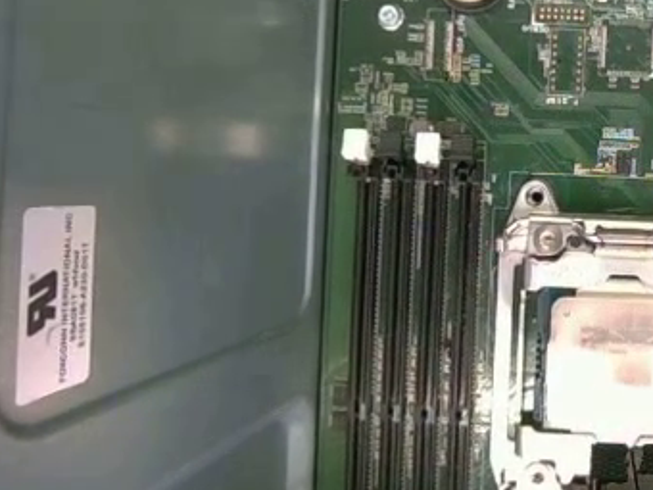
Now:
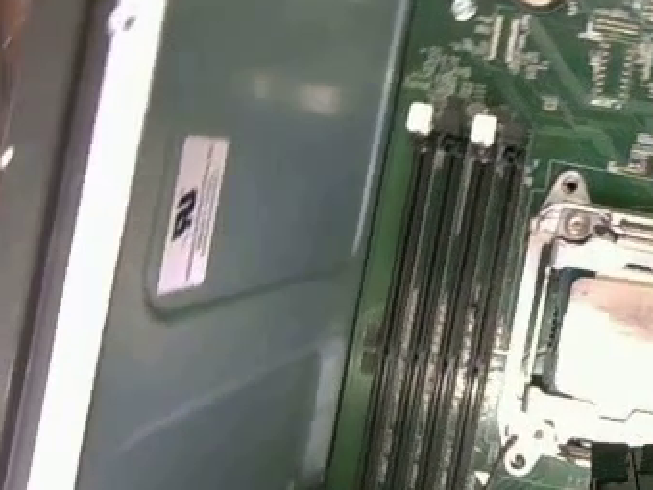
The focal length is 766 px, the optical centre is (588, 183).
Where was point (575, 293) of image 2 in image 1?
[556, 315]
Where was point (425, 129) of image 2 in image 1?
[363, 157]
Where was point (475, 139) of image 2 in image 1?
[421, 160]
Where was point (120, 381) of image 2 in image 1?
out of view
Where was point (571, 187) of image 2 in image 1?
[536, 198]
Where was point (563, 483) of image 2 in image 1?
out of view
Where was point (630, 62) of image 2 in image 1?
[583, 51]
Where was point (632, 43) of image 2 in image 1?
[582, 29]
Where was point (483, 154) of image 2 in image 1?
[432, 176]
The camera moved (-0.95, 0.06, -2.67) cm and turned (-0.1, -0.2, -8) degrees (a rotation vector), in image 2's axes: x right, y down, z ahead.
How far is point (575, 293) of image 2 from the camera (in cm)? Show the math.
Match in image 1: (556, 315)
Lens distortion: small
Without the rotation = (556, 315) rotated by (0.1, 0.2, 8) degrees = (541, 308)
Disparity in x = 541 - 575 = -34 px
Pixels from centre = 541 - 588 = -47 px
Depth = (focal length * move right - pixels from centre * move ahead) / disparity = (766 * (-0.95) - (-47) * (-2.67)) / (-34) = (-727.7 - 125.49) / (-34) = -853.19 / (-34) = 25.1 cm
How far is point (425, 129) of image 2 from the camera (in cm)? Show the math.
Match in image 1: (363, 157)
Lens distortion: small
Without the rotation = (363, 157) rotated by (0.1, 0.2, 8) degrees = (372, 125)
Disparity in x = 372 - 425 = -53 px
Pixels from centre = 372 - 588 = -216 px
Depth = (focal length * move right - pixels from centre * move ahead) / disparity = (766 * (-0.95) - (-216) * (-2.67)) / (-53) = (-727.7 - 576.72) / (-53) = -1304.42 / (-53) = 24.6 cm
